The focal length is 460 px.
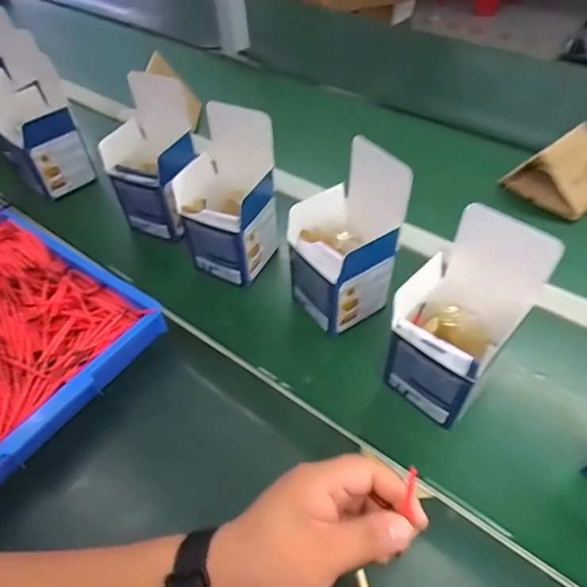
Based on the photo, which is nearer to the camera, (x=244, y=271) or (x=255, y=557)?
(x=255, y=557)

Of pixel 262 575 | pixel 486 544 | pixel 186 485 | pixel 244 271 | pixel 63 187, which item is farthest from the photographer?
pixel 63 187

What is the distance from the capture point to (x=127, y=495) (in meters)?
0.461

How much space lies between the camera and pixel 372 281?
0.484 metres

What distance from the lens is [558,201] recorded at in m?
0.610

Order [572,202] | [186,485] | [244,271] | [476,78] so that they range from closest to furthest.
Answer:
[186,485] → [244,271] → [572,202] → [476,78]

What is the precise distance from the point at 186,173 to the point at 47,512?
0.371m

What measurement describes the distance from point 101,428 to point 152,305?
135 mm

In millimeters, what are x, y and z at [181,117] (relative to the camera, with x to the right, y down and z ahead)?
(-162, -254, 670)

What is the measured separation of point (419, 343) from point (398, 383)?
0.234 ft

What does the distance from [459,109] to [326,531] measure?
3.791 ft

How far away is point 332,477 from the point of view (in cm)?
29.9

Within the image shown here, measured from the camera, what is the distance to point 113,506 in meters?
0.454

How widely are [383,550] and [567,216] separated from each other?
522 mm

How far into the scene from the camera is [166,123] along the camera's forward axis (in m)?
0.651

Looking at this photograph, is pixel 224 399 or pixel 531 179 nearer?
pixel 224 399

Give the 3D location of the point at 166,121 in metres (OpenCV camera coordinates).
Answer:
(-0.178, -0.242, 0.653)

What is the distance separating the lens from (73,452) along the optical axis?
45.6 cm

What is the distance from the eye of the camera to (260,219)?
52.9 cm

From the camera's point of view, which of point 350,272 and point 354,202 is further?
point 354,202

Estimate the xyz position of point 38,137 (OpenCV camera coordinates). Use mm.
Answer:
(-355, -217, 645)

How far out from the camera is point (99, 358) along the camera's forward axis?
0.446 meters

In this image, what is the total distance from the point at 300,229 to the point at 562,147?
1.244 ft
